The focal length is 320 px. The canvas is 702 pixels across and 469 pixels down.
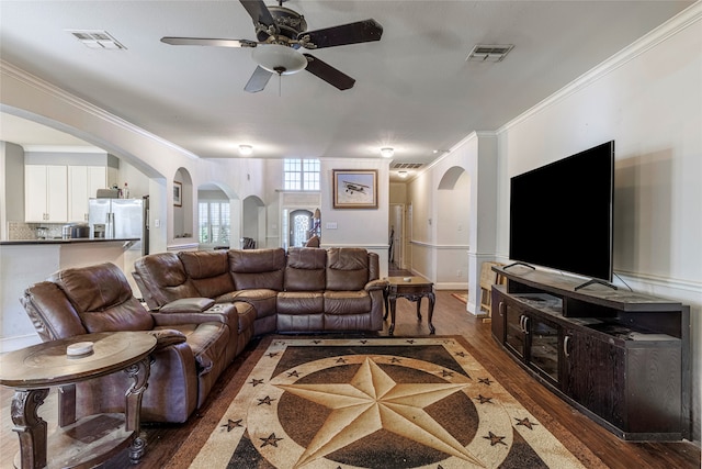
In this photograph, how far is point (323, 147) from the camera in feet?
18.1

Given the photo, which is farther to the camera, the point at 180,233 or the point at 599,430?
the point at 180,233

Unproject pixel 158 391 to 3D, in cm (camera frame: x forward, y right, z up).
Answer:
(208, -126, -102)

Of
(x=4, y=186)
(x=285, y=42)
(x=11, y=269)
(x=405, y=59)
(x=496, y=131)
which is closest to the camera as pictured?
(x=285, y=42)

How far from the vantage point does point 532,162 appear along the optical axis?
3748mm

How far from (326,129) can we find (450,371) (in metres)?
3.38

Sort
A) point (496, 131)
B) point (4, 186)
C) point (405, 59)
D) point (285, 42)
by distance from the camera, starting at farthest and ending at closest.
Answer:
point (4, 186)
point (496, 131)
point (405, 59)
point (285, 42)

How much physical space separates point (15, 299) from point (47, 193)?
3.67 meters

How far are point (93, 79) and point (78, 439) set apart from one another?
119 inches

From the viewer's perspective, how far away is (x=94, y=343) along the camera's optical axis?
1.78 metres

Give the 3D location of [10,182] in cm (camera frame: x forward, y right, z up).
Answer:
(575, -615, 93)

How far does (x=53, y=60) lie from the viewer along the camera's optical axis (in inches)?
105

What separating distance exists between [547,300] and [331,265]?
2.53m

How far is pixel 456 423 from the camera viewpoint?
2.09m

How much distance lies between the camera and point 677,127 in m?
2.11

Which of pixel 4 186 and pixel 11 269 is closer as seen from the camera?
pixel 11 269

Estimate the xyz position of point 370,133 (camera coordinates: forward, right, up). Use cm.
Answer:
(464, 28, 147)

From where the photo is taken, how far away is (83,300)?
2.12 m

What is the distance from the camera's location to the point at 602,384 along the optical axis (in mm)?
2043

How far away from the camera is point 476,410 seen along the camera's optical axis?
2.24 m

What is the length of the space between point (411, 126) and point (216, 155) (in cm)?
399

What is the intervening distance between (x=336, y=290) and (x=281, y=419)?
2.08 meters
